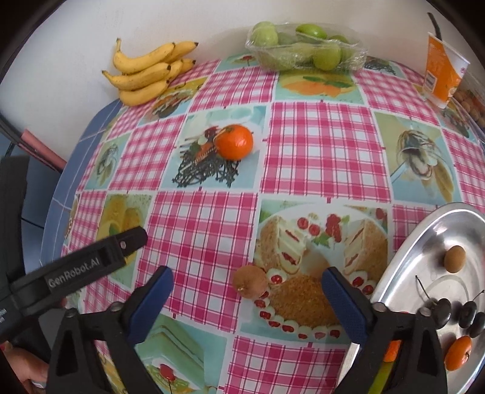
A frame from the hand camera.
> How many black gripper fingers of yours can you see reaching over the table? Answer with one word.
Two
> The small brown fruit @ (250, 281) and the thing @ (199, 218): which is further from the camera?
The thing @ (199, 218) is more distant.
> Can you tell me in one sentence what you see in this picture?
My gripper is reaching toward a small round brown item on a table with a pink checked, fruit-patterned cloth, with bananas, a clear container of green fruit, an orange-red fruit, a cup and a metal bowl of fruit around it.
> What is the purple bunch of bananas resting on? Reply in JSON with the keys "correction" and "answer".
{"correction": "The bananas are yellow, not purple.", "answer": "They are resting on the tablecloth."}
